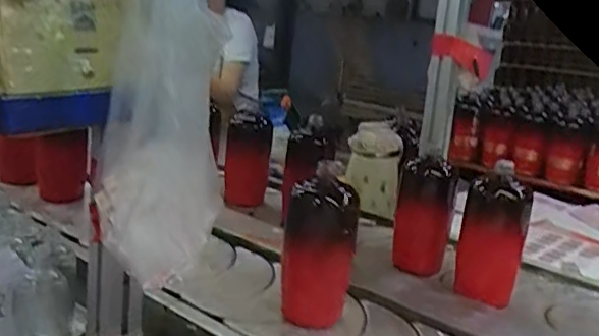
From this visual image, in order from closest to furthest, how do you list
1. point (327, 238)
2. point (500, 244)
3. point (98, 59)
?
point (98, 59)
point (327, 238)
point (500, 244)

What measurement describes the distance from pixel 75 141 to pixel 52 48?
51.2cm

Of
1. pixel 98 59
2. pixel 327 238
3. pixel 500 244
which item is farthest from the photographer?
pixel 500 244

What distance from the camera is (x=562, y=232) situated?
1.17m

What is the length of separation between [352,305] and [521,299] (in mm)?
246

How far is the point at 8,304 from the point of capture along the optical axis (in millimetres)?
605

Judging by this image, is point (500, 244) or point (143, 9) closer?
point (143, 9)

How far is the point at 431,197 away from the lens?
85.7 centimetres

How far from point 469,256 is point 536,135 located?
0.77 metres

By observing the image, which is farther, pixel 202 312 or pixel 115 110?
pixel 202 312

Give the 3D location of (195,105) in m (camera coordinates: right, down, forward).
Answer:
(-0.089, -0.053, 0.518)

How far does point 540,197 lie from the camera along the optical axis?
1.35 meters

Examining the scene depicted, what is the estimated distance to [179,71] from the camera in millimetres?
499

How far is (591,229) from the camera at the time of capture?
1.20 m

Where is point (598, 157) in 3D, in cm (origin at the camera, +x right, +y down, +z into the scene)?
(68.2, -2.4, 138.4)

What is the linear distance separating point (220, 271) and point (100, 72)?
0.39 meters

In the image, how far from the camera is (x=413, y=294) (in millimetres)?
774

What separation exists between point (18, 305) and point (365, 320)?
1.245ft

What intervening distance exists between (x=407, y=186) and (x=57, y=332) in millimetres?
497

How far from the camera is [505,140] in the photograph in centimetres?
149.8

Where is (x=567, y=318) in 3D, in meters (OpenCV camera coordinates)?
(0.345, 0.193, 0.781)

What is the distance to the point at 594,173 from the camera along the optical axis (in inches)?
54.63
